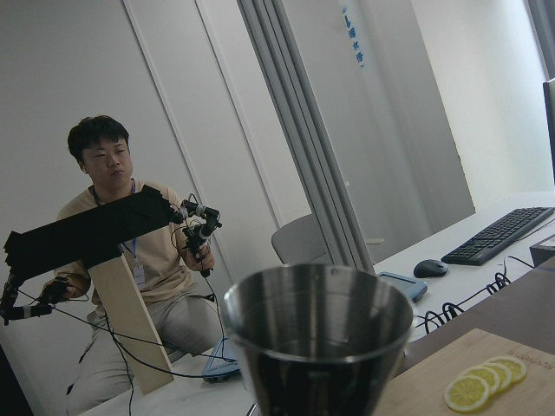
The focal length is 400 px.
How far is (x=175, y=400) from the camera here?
3.447ft

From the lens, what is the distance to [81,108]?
228.1 cm

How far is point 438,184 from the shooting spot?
2542 mm

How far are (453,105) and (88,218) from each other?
2.102m

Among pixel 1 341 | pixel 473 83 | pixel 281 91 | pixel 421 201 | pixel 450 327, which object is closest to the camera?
pixel 281 91

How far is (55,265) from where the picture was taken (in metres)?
1.072

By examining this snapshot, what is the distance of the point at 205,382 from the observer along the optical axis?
1.086 metres

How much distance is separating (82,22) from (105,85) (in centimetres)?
36.7

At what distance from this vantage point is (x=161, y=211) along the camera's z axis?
115.6 centimetres

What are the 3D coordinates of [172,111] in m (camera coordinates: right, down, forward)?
(-0.644, -0.603, 2.455)

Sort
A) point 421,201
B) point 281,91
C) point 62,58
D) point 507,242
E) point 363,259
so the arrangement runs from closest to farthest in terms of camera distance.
point 281,91
point 363,259
point 507,242
point 62,58
point 421,201

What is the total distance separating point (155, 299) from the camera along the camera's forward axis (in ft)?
5.170

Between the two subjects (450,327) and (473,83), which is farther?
(473,83)

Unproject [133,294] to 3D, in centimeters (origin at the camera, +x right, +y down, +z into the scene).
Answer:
(-40.9, 23.8, 114.1)

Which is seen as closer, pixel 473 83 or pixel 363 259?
pixel 363 259

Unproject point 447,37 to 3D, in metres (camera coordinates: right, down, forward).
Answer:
(0.996, -1.013, 2.360)

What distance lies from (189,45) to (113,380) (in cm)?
198.4

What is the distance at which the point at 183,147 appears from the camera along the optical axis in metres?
2.477

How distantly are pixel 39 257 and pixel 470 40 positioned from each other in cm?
252.9

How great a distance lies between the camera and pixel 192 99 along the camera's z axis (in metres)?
2.500

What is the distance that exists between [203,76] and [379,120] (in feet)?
3.779

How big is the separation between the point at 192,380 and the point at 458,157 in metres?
1.958

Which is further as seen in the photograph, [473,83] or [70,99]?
[473,83]
